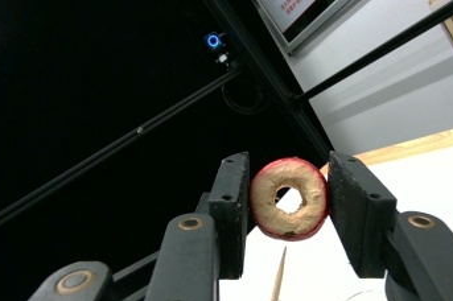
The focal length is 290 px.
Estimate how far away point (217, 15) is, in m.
1.254
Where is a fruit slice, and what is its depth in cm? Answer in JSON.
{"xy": [289, 172], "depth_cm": 8.6}
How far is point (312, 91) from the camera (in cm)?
129.0
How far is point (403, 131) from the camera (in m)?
1.456
